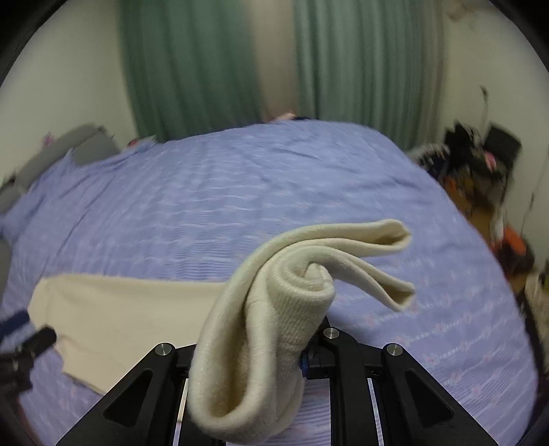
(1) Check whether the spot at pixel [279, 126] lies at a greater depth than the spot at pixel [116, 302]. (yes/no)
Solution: yes
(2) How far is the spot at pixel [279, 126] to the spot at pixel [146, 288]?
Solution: Approximately 1064 mm.
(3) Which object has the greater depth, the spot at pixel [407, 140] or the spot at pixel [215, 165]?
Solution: That's the spot at pixel [407, 140].
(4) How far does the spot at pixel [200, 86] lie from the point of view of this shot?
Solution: Around 1564 mm.
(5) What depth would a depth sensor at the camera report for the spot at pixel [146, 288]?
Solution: 350 mm or so.
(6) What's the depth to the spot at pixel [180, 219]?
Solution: Maybe 493 mm.
